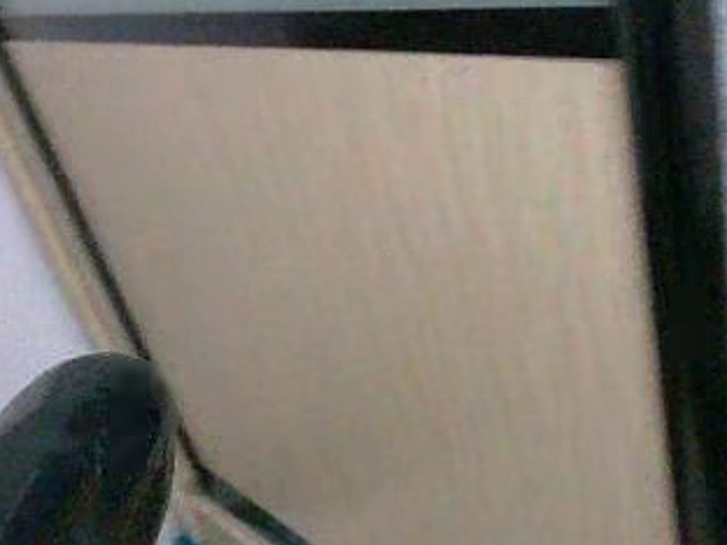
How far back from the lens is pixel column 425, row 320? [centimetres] 60 cm
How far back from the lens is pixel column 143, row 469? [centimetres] 9 cm
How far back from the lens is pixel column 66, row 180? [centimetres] 105 cm
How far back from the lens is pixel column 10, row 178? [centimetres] 108 cm
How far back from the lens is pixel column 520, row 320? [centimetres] 52 cm
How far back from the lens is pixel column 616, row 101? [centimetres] 40 cm
